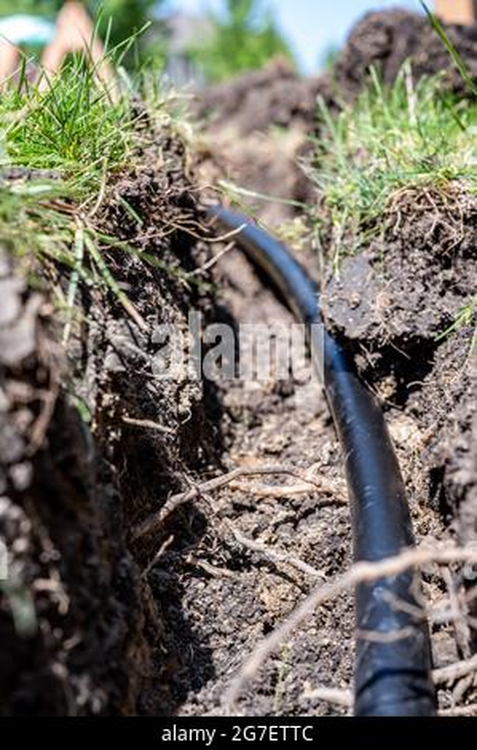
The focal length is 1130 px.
### Looking at this photo, what's the depth of the exposed root at 212,487?
Approx. 58.3 cm.

### Please report the distance between the lens and the spot at 50,549.
Approx. 45.8 cm.

### Judging from the image, how far is the exposed root at 212,487 from the black irrigation hose at 367,493?
Approx. 8.0 cm.

### The spot at 401,265 is how far from the spot at 50,549?
Approx. 30.2 cm.

### Estimate depth: the black irrigation hose at 367,493.
Approx. 56.2 cm.

### Of the spot at 51,460 and the spot at 401,265, which has the smaller depth?
The spot at 51,460.

### What depth would a depth sensor at the camera report for the spot at 34,367?
Approx. 46.1 cm.

### Please compute the straight-line distance between the spot at 51,460 and the spot at 34,367.
Approx. 3.9 cm.

